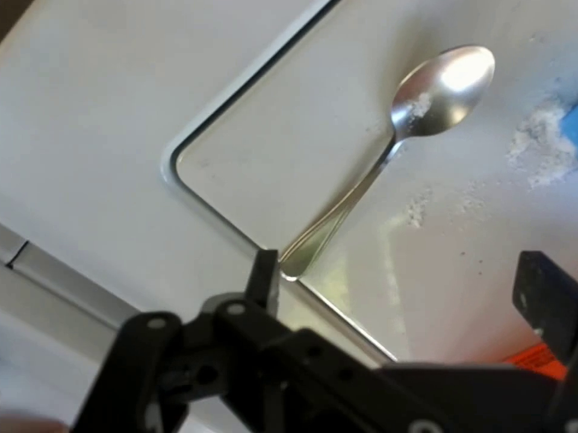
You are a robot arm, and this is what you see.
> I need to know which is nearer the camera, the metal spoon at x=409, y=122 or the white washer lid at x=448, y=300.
The metal spoon.
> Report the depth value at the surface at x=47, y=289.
12.8 in.
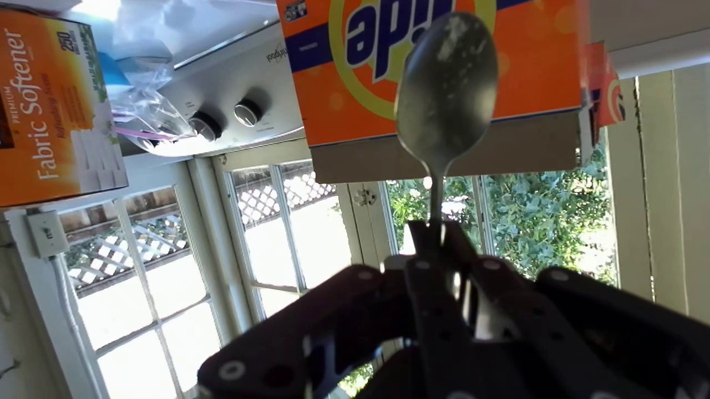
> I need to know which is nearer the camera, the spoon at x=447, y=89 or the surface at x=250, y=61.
The spoon at x=447, y=89.
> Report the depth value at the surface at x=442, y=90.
5.6 in.
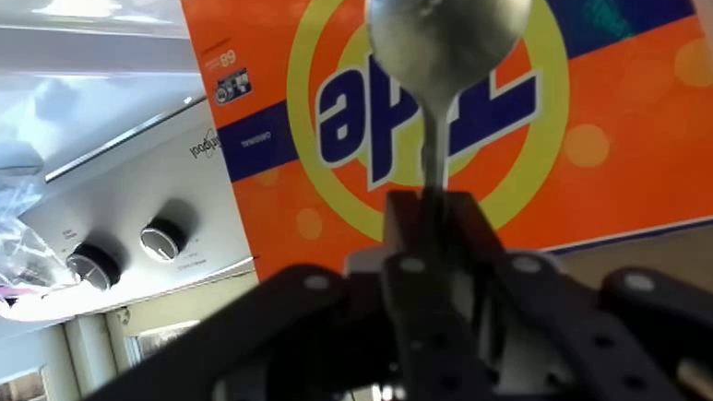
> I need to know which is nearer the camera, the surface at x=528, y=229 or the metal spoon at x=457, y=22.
The metal spoon at x=457, y=22.
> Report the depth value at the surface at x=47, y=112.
21.5 in.
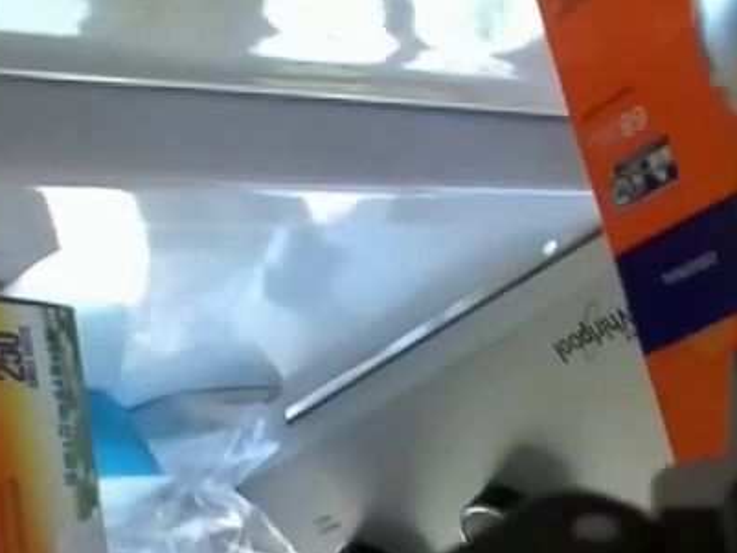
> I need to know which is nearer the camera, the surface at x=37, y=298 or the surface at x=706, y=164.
The surface at x=706, y=164.
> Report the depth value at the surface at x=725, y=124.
13.4 in.
